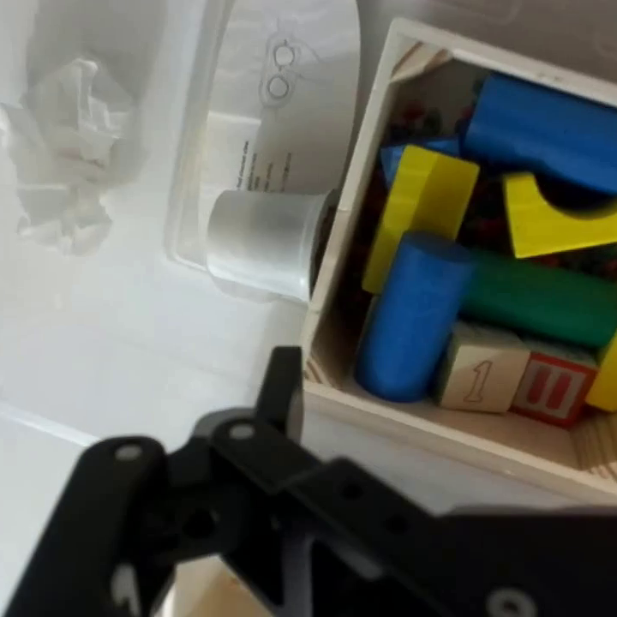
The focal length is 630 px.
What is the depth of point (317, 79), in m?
0.259
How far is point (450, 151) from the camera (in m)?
0.231
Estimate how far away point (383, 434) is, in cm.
24.2
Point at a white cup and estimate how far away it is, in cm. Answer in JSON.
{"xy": [265, 242], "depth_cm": 24.3}
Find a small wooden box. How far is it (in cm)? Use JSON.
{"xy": [462, 446], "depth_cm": 23.6}
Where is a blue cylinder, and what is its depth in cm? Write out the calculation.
Pixel: (415, 320)
Endpoints: (382, 398), (443, 239)
Apparent size = sqrt((443 - 382)**2 + (398 - 239)**2) = 170 px
True size ~ 6.3 cm
Distance from the camera = focal length * true size / apparent size = 630 * 6.3 / 170 = 23.3 cm
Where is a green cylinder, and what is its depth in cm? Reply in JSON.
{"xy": [542, 301], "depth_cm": 24.2}
